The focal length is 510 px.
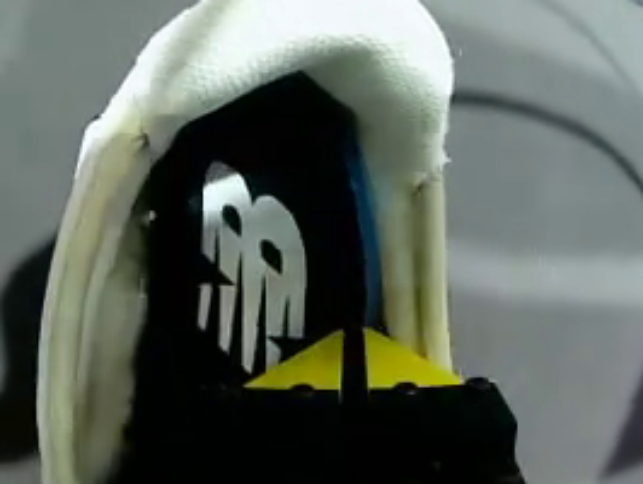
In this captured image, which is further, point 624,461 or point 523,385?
point 624,461

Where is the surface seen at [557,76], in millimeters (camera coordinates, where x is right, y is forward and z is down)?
(125, 241, -85)

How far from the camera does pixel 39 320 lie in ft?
0.49

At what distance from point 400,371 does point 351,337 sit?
1.8 centimetres

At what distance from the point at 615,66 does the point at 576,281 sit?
5.45 inches

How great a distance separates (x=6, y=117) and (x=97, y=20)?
0.158ft

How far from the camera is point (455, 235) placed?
0.21 m

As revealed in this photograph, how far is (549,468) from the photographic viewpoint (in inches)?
8.97

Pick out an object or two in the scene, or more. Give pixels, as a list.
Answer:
- black insole [250, 257]

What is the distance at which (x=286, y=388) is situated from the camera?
0.08 m

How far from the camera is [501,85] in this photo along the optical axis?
0.23 m

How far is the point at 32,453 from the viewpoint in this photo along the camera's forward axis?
0.15m

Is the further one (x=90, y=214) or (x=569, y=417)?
(x=569, y=417)

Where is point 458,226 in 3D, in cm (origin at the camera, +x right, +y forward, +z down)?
(5.7, 21.2, -0.6)

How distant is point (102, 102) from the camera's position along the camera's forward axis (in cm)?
16.1

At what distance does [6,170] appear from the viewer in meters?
0.15

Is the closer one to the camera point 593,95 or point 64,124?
point 64,124

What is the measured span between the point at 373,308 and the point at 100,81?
0.12m
